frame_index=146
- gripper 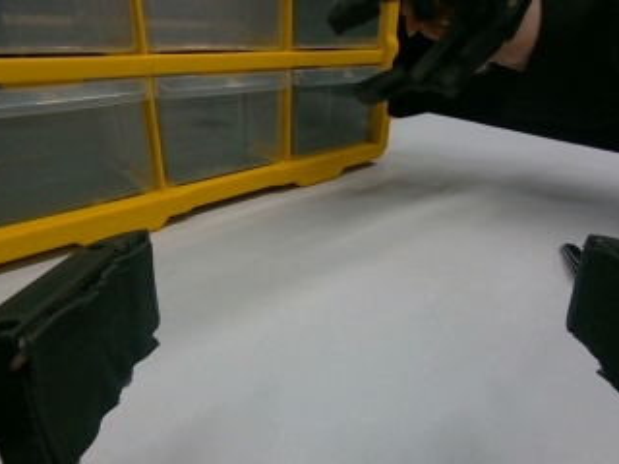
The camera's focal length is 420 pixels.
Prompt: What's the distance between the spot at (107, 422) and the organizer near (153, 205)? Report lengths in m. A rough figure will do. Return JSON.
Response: {"result_m": 0.17}

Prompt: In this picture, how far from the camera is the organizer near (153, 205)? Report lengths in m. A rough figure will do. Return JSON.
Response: {"result_m": 0.31}

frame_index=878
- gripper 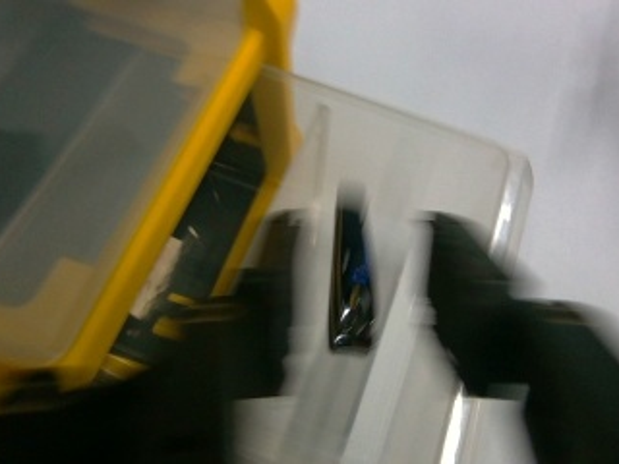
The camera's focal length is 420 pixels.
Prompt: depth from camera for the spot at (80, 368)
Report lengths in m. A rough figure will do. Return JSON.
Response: {"result_m": 0.10}

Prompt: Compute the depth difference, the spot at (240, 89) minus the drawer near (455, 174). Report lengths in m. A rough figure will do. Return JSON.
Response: {"result_m": -0.12}

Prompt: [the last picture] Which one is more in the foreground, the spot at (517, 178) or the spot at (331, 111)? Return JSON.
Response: {"result": "spot at (331, 111)"}

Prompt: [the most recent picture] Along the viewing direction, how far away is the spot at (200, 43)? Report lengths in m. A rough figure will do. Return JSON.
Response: {"result_m": 0.13}

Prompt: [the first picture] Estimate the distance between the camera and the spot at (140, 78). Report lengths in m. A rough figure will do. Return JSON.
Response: {"result_m": 0.28}

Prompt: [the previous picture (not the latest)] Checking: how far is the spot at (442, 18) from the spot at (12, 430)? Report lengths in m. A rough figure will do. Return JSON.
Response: {"result_m": 0.35}

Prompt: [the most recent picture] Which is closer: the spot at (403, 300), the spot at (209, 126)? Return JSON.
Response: {"result": "spot at (209, 126)"}

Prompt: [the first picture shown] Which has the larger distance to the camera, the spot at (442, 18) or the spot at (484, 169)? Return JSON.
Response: {"result": "spot at (484, 169)"}

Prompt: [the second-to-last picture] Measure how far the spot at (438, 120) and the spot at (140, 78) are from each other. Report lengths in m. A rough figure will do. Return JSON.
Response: {"result_m": 0.55}

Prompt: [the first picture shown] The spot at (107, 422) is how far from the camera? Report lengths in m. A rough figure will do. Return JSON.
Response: {"result_m": 0.17}

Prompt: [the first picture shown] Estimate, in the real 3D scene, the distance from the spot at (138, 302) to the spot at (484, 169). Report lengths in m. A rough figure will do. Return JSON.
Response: {"result_m": 0.46}

